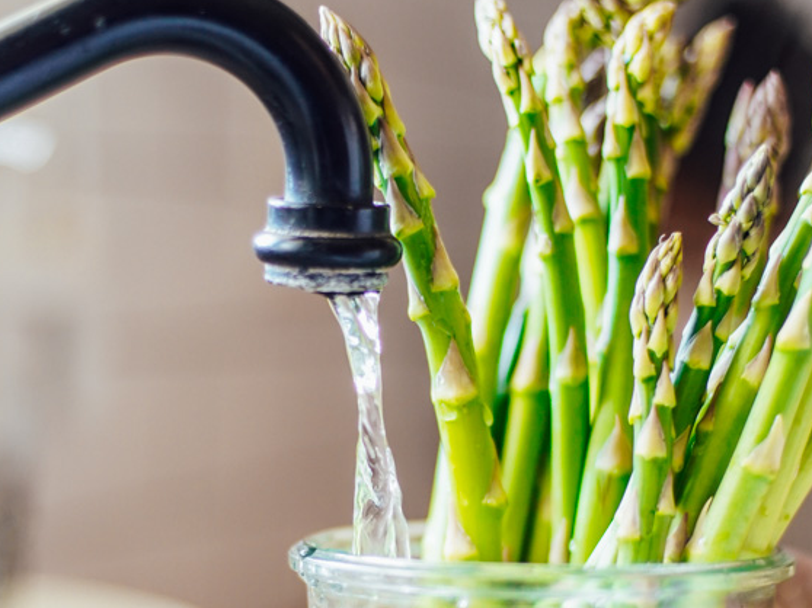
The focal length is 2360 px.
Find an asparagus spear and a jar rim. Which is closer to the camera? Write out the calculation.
Asparagus spear: pixel (549, 255), depth ≈ 53.3 cm
Jar rim: pixel (515, 578), depth ≈ 48.3 cm
Depths: 48.3 < 53.3
Closer: jar rim
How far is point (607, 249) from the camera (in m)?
0.540
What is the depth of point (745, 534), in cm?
50.6
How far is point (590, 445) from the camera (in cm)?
53.1
